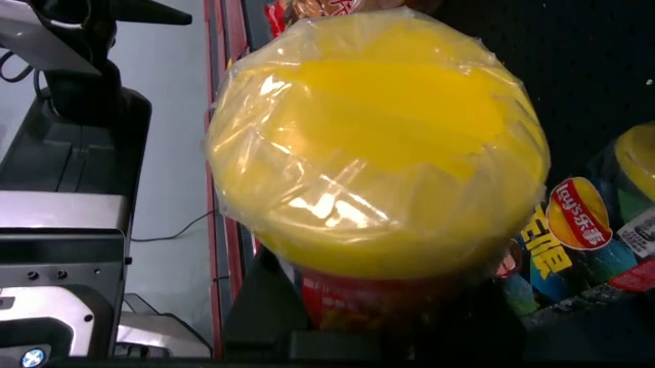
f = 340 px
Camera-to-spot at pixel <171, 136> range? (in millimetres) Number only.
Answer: 1455
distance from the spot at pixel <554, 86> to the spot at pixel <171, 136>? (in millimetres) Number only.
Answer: 1433
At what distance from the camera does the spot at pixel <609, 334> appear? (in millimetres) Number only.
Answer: 313
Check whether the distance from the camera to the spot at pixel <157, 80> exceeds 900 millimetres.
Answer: yep
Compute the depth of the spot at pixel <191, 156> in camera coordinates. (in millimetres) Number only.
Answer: 1406
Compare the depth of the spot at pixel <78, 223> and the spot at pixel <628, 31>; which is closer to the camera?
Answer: spot at pixel <628, 31>
